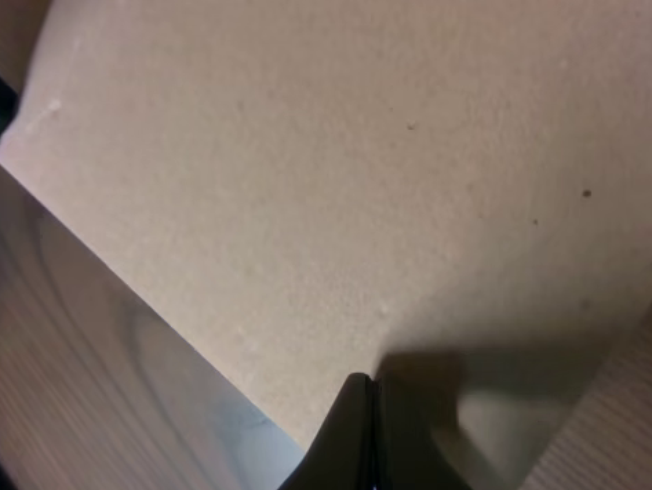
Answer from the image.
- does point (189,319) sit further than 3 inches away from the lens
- yes
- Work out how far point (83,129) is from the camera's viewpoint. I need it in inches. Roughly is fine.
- ~6 inches
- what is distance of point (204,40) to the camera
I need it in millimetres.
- ~127 millimetres
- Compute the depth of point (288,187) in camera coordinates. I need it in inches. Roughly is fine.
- ~5 inches
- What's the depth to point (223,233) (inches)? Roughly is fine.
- ~5 inches
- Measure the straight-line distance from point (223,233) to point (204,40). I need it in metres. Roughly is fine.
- ~0.05 metres
